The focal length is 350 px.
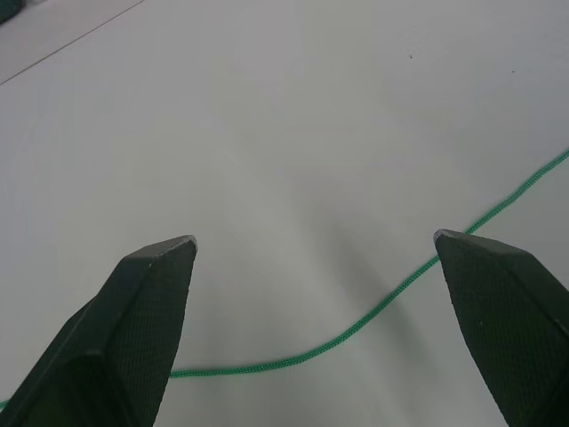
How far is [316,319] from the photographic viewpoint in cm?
14.6

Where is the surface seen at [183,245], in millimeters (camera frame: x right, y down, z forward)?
(-25, 9, 90)

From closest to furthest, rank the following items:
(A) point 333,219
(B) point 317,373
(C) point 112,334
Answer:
(C) point 112,334
(B) point 317,373
(A) point 333,219

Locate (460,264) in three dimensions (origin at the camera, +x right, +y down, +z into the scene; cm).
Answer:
(4.4, 1.3, 8.6)

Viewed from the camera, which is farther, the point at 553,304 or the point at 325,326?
the point at 325,326

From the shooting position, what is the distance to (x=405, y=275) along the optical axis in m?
0.15

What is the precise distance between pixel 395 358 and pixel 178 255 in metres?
0.09

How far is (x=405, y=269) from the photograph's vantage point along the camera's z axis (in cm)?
14.7

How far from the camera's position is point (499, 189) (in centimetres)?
15.8

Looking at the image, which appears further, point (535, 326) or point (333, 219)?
point (333, 219)

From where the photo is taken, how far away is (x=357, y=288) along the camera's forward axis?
14.9 centimetres

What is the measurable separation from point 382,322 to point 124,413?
105 mm

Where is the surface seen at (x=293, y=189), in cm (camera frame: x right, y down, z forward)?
(0.5, -1.1, 17.9)

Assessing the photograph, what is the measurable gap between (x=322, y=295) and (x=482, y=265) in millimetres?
82

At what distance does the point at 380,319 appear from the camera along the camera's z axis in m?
0.14

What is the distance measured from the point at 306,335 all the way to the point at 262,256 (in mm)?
41

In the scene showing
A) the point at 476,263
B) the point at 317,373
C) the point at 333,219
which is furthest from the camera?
the point at 333,219

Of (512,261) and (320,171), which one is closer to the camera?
(512,261)

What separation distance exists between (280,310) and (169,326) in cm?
7.8

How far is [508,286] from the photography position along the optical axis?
0.07 metres

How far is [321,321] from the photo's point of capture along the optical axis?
14.6 centimetres

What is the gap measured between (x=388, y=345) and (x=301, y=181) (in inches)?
3.42

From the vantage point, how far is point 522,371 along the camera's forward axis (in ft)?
0.21
